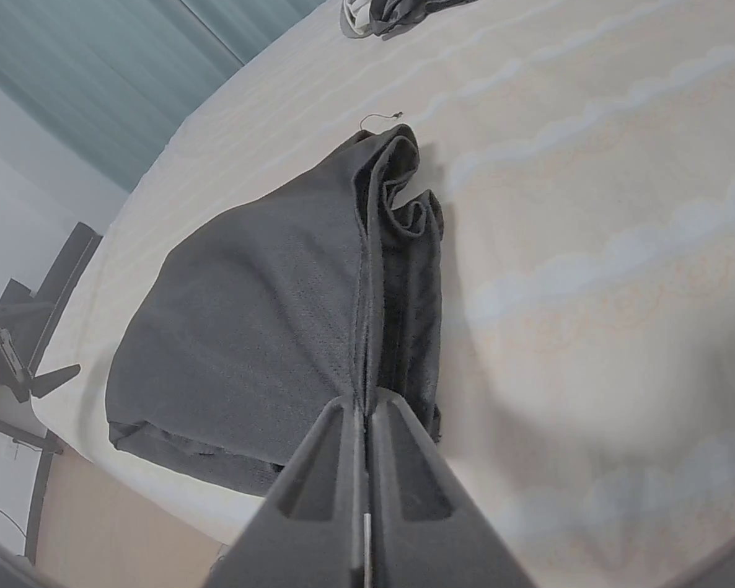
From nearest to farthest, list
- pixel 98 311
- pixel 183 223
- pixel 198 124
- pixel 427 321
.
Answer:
pixel 427 321
pixel 183 223
pixel 98 311
pixel 198 124

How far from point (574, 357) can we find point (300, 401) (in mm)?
104

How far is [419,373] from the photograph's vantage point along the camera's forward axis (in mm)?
115

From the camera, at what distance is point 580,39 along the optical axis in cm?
14.5

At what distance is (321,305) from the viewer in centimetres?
14.3

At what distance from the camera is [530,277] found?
119 mm

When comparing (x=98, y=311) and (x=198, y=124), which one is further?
(x=198, y=124)

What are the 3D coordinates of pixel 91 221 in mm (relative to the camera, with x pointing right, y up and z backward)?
(-2150, 469, -1949)

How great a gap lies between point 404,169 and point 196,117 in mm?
1322

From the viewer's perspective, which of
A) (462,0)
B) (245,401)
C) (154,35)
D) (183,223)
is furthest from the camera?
(154,35)

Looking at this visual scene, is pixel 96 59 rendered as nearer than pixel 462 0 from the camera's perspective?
No

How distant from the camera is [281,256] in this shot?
174 mm

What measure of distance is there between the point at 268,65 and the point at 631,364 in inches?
38.24

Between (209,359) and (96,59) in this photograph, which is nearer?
(209,359)

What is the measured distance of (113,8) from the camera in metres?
0.967

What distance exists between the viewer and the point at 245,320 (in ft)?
0.560

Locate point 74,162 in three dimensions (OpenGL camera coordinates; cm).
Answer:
(-233.0, 92.5, -180.6)

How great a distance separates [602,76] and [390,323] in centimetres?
17.7

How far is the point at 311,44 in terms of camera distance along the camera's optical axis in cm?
54.7

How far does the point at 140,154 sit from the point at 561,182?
105.30 inches

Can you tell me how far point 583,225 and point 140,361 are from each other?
296 millimetres

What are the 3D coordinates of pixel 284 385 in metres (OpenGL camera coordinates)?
(-0.036, -0.041, -0.139)

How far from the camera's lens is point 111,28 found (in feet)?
3.495
